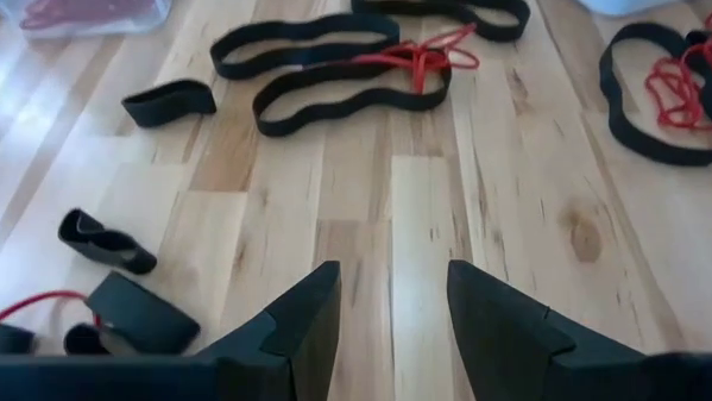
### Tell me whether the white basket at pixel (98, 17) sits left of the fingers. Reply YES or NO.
YES.

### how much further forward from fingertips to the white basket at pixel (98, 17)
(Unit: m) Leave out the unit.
0.247

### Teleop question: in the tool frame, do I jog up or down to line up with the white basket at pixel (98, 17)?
up

